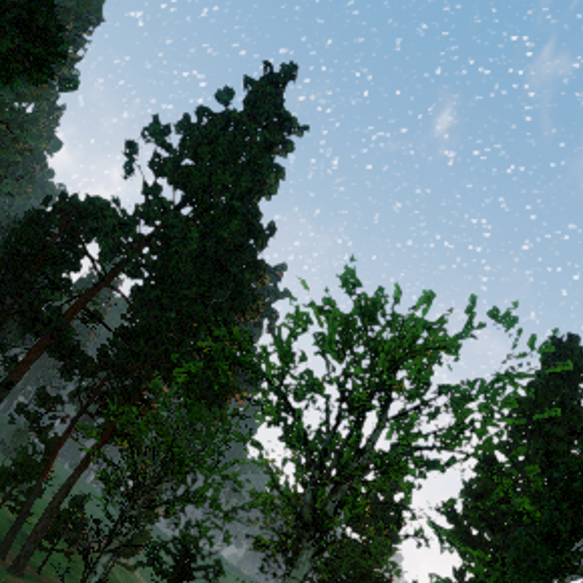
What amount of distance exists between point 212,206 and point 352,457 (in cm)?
2444

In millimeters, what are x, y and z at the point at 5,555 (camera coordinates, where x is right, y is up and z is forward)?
(-19216, -17710, 39801)

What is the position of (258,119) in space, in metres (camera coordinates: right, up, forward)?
(-2.76, 12.96, 54.02)

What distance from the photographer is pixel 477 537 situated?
59015mm

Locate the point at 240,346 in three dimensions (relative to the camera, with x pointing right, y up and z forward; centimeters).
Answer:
(-263, -299, 3241)

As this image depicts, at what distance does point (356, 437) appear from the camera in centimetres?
2927

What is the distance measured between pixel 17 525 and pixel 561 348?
168 ft

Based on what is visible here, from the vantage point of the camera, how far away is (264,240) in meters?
48.3

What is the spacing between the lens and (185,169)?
49.2 m

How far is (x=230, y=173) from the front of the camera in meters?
51.1

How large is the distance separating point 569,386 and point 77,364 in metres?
45.2

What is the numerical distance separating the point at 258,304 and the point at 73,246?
1305cm

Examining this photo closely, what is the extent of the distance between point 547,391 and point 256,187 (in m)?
33.2

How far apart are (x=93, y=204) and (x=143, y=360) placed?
13735 mm

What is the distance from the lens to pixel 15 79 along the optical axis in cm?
3434

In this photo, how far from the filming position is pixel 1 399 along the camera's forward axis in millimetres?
41351

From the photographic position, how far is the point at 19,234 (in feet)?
152

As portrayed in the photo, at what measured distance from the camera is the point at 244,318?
47234 mm
